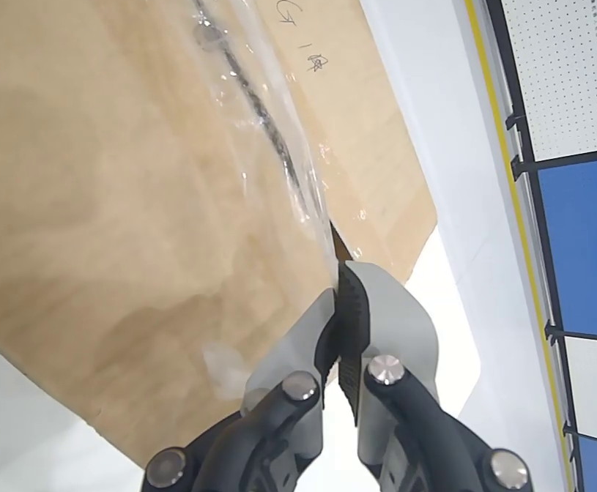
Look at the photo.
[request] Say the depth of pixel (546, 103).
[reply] 1895 millimetres
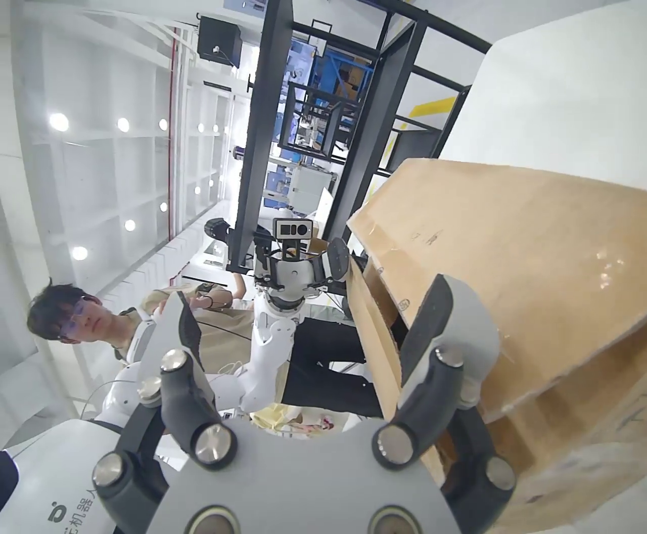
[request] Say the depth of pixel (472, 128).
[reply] 444 millimetres
